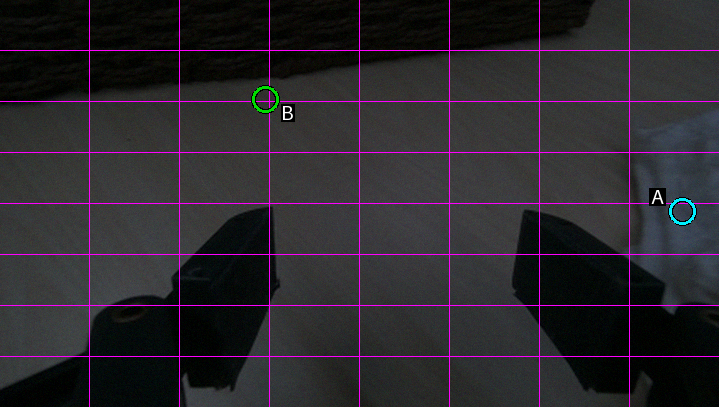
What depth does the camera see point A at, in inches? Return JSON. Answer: {"value_in": 5.9}
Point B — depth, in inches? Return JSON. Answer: {"value_in": 7.7}
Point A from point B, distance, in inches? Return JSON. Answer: {"value_in": 7.7}
